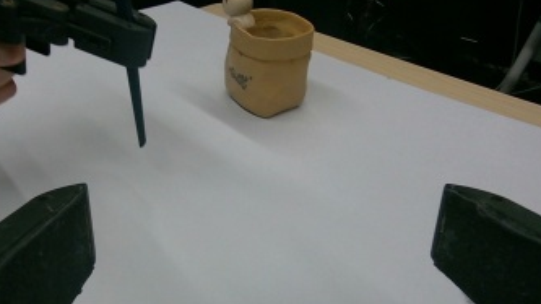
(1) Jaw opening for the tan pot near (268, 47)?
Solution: ~7.6 cm.
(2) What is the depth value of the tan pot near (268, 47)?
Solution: ~28.7 cm.
